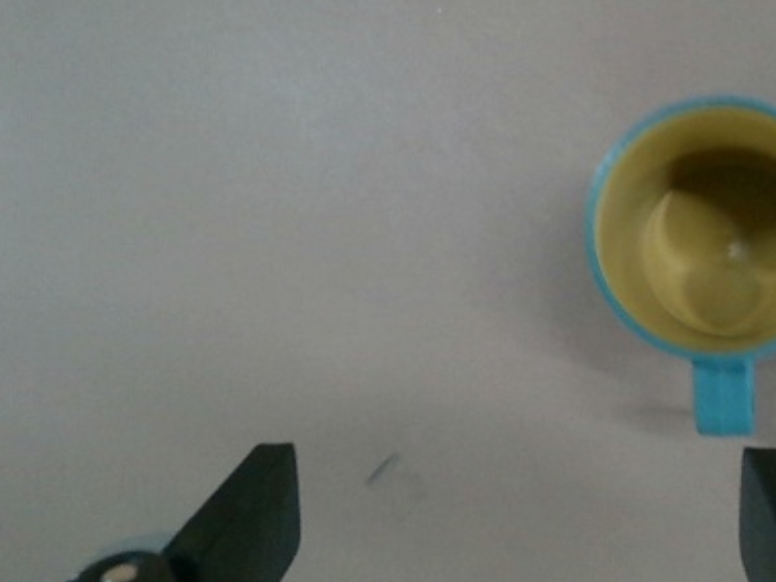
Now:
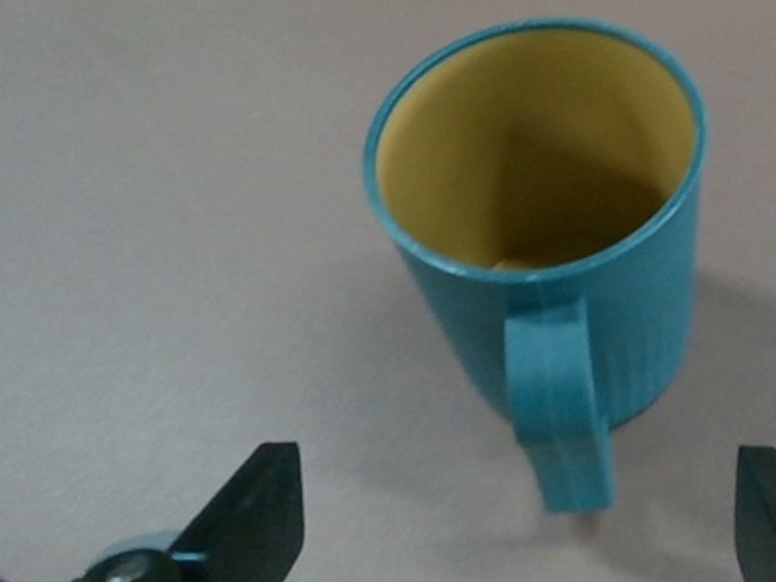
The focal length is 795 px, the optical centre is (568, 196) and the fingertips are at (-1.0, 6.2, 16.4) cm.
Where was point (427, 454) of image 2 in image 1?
[613, 342]
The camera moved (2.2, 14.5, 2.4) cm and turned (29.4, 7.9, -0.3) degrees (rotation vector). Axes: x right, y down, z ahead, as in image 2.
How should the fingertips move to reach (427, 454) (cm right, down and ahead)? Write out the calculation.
Same point in image 1: (613, 342)
Lens distortion: small
Corrected for the turn = (613, 342) rotated by (-29.4, -7.9, 0.3) degrees = (495, 860)
Disparity in y = 860 - 454 = 406 px
Pixels from centre = 860 - 196 = 664 px
Depth = (focal length * move down - pixels from centre * move ahead) / disparity = (795 * 14.5 - 664 * 2.4) / 406 = (11527.5 - 1593.6) / 406 = 9933.9 / 406 = 24.5 cm
Right of the camera = (x - centre x) * depth / focal length = (427 - 568) * 24.5 / 795 = -4.3 cm
Down from the camera = (y - centre y) * depth / focal length = (454 - 196) * 24.5 / 795 = 8.0 cm
From the fingertips = (right, down, depth) - fingertips = (-4.3, 8.0, 24.5) - (-1.0, 6.2, 16.4) = (-3.3, 1.8, 8.1) cm
Is that point where the fingertips would close? no
